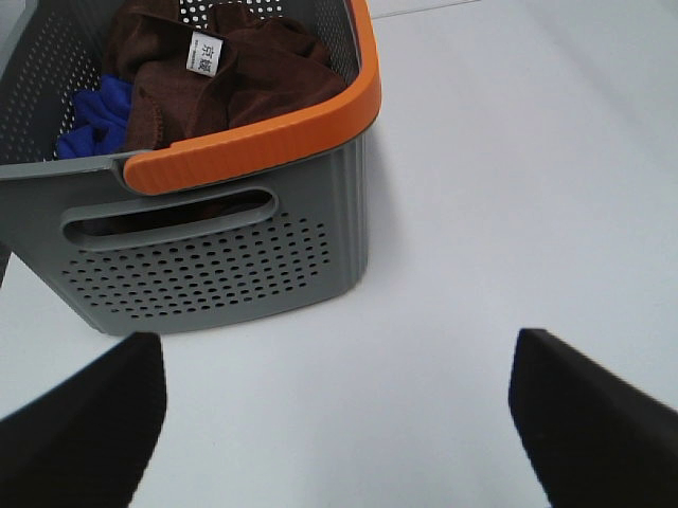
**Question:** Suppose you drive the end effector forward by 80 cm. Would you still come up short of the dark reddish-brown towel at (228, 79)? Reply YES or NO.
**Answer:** NO

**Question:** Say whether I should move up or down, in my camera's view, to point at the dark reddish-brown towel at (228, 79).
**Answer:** Up

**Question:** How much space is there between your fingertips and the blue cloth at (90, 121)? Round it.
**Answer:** Approx. 42 cm

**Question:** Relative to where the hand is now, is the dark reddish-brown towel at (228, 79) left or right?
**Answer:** Left

